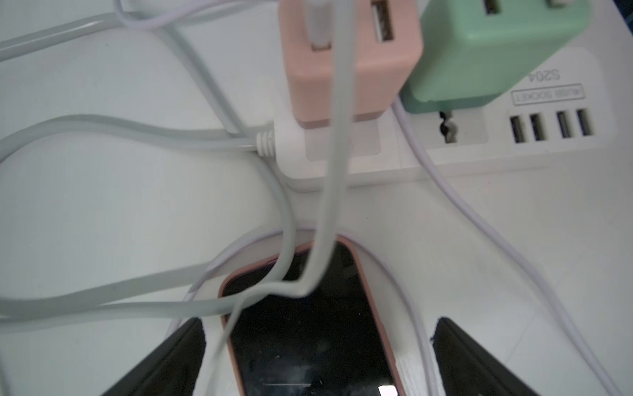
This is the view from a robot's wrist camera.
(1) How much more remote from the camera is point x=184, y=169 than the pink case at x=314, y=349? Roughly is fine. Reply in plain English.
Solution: That's about 0.02 metres.
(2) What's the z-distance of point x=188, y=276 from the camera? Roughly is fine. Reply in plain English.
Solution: Estimated at 0.13 metres.
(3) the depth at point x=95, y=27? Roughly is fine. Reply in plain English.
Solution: 0.15 metres.
